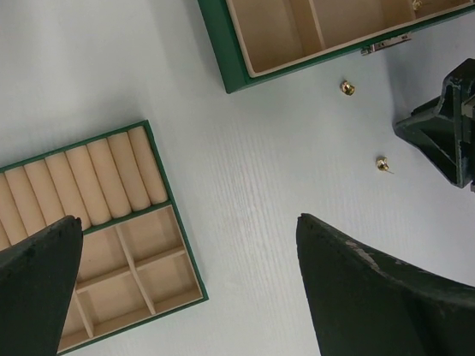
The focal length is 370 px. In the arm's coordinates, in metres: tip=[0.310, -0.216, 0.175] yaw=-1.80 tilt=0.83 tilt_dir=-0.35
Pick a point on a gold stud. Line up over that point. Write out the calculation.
Gold stud: at (348, 90)
Where the gripper would land: (165, 190)
Gap right in the picture ~ 0.162 m
Gap up in the picture ~ 0.084 m
Picture right, in the arm's axes = (cos(yaw), sin(yaw)) = (cos(-1.80), sin(-1.80)) = (-0.227, -0.974)
Picture up, in the arm's axes = (-sin(yaw), cos(yaw)) = (0.974, -0.227)
Move = gap right * picture right + gap up * picture up = 0.162 * (-0.227, -0.974) + 0.084 * (0.974, -0.227) = (0.045, -0.177) m
Goal = tip + move = (0.310, -0.216) + (0.045, -0.177) = (0.355, -0.393) m
Distance to move = sqrt(0.045**2 + (-0.177)**2) = 0.183 m
Already lined up (within 0.02 m)? 0.183 >= 0.02, so no
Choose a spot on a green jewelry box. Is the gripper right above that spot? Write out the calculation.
Green jewelry box: at (288, 18)
Where the gripper would land: (165, 190)
Gap right in the picture ~ 0.105 m
Gap up in the picture ~ 0.141 m
Picture right, in the arm's axes = (cos(yaw), sin(yaw)) = (cos(-1.80), sin(-1.80)) = (-0.227, -0.974)
Picture up, in the arm's axes = (-sin(yaw), cos(yaw)) = (0.974, -0.227)
Move = gap right * picture right + gap up * picture up = 0.105 * (-0.227, -0.974) + 0.141 * (0.974, -0.227) = (0.113, -0.134) m
Goal = tip + move = (0.310, -0.216) + (0.113, -0.134) = (0.423, -0.350) m
Distance to move = sqrt(0.113**2 + (-0.134)**2) = 0.175 m
Lined up (within 0.02 m)? 0.175 >= 0.02, so no
